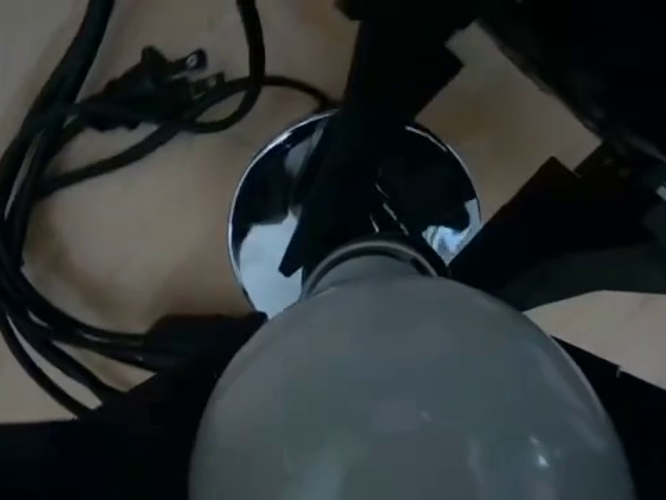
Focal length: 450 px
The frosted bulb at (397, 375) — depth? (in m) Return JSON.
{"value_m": 0.054}
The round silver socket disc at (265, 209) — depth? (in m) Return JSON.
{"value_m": 0.173}
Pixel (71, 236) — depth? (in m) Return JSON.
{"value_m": 0.179}
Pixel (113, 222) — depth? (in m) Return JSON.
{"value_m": 0.178}
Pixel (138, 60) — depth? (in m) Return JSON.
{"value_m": 0.160}
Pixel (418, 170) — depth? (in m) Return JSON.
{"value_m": 0.171}
